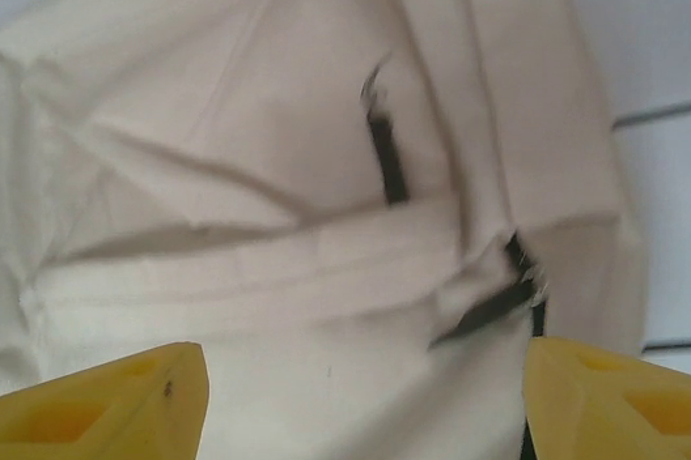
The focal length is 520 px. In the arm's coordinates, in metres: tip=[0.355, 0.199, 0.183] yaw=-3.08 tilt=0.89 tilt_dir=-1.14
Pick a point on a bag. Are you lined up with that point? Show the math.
Bag: pixel (276, 139)
Where the gripper would land if it went straight down: (495, 361)
Error right in the image ≈ -0.083 m
Error up in the image ≈ 0.098 m
Image right, in the arm's axes = (cos(yaw), sin(yaw)) = (cos(-3.08), sin(-3.08)) = (-0.998, -0.062)
Image up, in the arm's axes = (-sin(yaw), cos(yaw)) = (0.062, -0.998)
Move = error right × image right + error up × image up = -0.083 × (-0.998, -0.062) + 0.098 × (0.062, -0.998) = (0.089, -0.093) m
Goal = tip + move = (0.355, 0.199) + (0.089, -0.093) = (0.444, 0.106) m
Length of the move = √(0.089² + (-0.093)²) = 0.129 m
Lined up (within 0.02 m)? 0.129 ≥ 0.02, so no
